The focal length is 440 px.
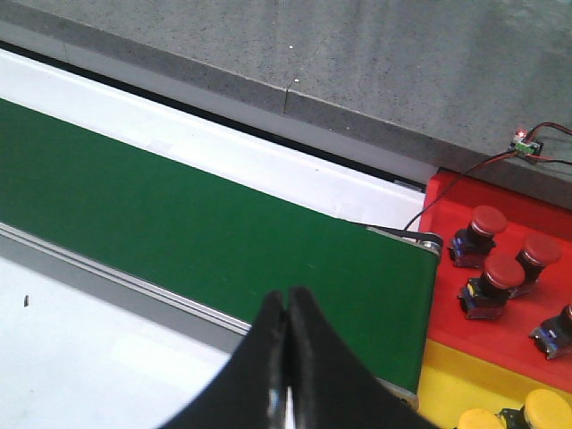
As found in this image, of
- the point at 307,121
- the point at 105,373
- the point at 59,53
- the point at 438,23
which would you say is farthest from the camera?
the point at 438,23

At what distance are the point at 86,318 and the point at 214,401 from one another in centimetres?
41.4

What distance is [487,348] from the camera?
459mm

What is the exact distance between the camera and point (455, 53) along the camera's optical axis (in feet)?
2.28

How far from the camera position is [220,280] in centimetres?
39.7

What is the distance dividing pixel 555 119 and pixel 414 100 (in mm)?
195

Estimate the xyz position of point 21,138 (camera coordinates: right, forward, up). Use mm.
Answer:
(-289, 490, 72)

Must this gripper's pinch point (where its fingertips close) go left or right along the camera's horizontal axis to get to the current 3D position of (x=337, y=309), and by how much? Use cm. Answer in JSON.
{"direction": "right", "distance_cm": 4.5}

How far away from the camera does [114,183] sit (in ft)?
1.51

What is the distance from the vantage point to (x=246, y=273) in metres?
0.41

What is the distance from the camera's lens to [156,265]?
398 mm

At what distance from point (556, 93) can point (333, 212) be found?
0.39 metres

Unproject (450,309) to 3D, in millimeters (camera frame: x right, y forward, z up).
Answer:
(184, 485, -115)

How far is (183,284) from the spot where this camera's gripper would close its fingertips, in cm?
29.0

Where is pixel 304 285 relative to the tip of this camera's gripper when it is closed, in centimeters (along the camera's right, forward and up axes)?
(1.7, 28.8, -4.3)

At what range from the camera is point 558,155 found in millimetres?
545

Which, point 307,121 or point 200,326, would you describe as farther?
point 307,121

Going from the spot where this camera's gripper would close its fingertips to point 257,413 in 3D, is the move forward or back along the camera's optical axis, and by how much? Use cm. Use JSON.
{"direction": "back", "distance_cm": 5.3}

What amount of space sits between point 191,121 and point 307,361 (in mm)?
609

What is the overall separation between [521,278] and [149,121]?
0.51 meters

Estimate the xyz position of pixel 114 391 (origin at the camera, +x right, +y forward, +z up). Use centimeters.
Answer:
(-14.7, 38.9, -16.3)

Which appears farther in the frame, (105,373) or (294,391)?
(105,373)

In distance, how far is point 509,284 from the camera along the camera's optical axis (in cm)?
42.7

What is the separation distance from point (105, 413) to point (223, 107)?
1.367 feet

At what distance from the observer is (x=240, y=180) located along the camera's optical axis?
22.94 inches

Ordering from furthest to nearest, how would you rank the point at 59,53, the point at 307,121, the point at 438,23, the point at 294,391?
the point at 438,23, the point at 59,53, the point at 307,121, the point at 294,391
